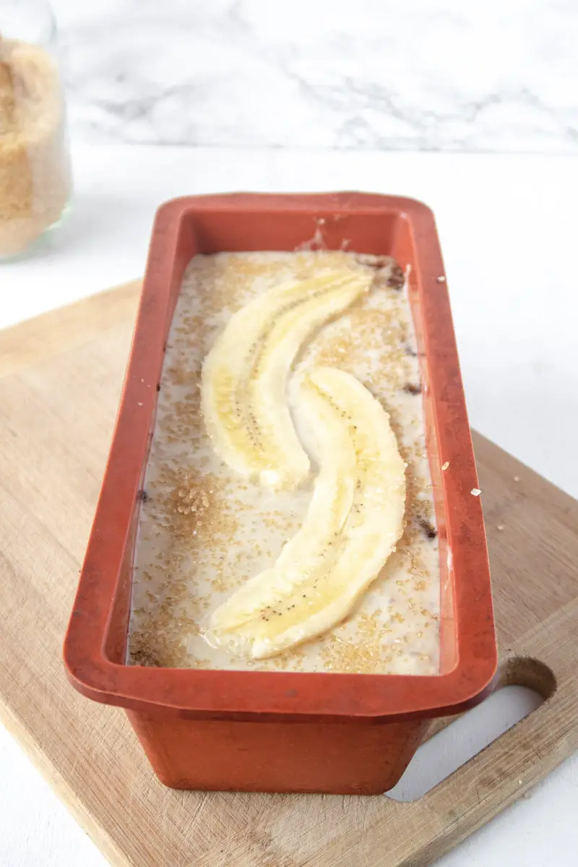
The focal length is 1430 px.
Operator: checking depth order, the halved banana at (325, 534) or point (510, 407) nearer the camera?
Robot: halved banana at (325, 534)
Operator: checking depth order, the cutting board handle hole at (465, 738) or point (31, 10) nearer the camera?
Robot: cutting board handle hole at (465, 738)
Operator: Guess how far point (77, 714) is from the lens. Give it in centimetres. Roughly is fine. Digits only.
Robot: 52
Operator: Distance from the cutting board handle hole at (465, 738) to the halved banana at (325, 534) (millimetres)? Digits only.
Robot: 97
